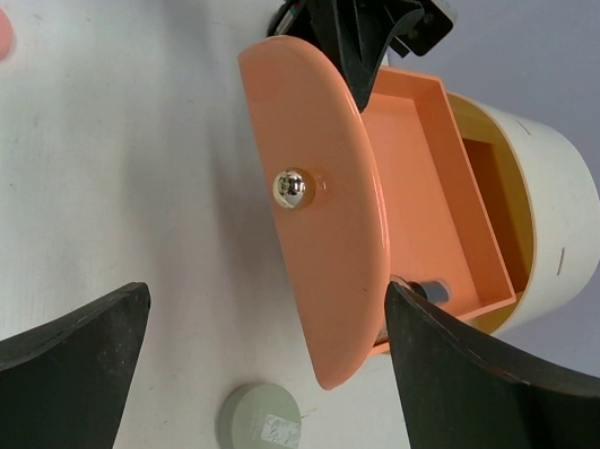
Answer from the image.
Query: What's the actual width across the silver knob (cm)? Digits only.
Result: 2.3
